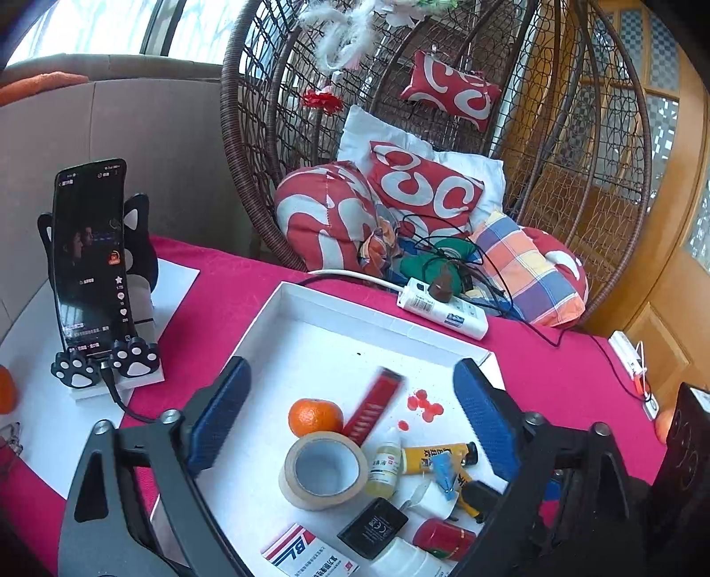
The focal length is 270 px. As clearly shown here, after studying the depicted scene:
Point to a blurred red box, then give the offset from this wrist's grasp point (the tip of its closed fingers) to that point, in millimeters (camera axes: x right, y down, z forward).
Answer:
(373, 413), offset (20, 76, 97)

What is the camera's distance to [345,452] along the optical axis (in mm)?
151

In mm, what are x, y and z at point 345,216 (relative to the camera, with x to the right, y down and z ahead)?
(-8, -105, 382)

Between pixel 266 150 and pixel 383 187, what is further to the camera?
pixel 383 187

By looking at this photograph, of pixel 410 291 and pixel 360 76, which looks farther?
pixel 360 76

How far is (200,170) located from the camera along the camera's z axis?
20.76 inches

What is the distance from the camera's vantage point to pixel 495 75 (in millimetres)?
614

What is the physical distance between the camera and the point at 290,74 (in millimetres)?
444

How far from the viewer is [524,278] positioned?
51.9 centimetres

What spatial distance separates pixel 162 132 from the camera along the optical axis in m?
0.341

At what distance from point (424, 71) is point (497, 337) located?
0.792m

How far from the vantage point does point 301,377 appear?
0.779 ft

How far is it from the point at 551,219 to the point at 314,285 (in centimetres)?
78.4

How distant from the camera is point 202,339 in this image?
9.14 inches

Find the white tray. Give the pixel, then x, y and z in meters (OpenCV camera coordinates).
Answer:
[311, 306], at (-0.041, 0.017, 0.280)

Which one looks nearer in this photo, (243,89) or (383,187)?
(243,89)

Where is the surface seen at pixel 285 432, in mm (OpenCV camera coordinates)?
(-52, 113, 191)

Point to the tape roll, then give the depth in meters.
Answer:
(324,471), 0.147 meters

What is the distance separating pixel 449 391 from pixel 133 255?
347 millimetres

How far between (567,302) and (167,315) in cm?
65.6
